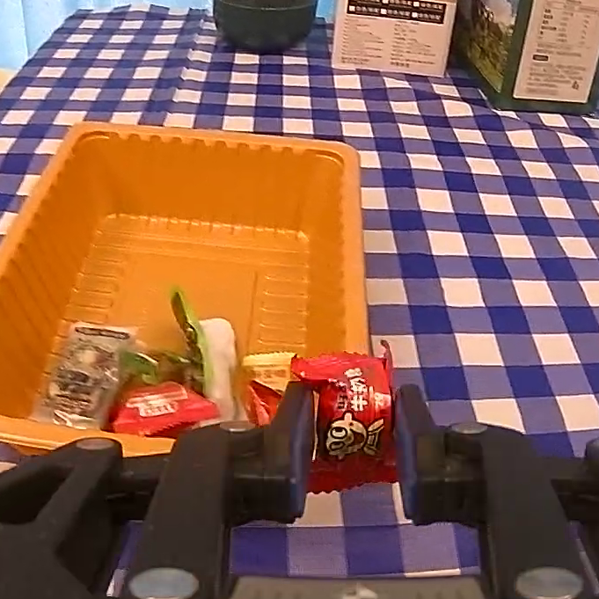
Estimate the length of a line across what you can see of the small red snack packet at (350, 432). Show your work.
Actual span ~ 3.2 cm
Endpoints: (339, 353), (358, 485)
Span in pixels = sqrt((358 - 339)**2 + (485 - 353)**2) = 133 px
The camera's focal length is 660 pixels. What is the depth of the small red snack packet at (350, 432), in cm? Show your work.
Depth = focal length * actual span / span in pixels = 660 * 3.2 / 133 = 15.9 cm
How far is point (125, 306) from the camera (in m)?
0.411
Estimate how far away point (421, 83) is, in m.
0.733
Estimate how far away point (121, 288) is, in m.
0.422
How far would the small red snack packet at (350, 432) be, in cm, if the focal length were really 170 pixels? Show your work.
Depth = focal length * actual span / span in pixels = 170 * 3.2 / 133 = 4.1 cm
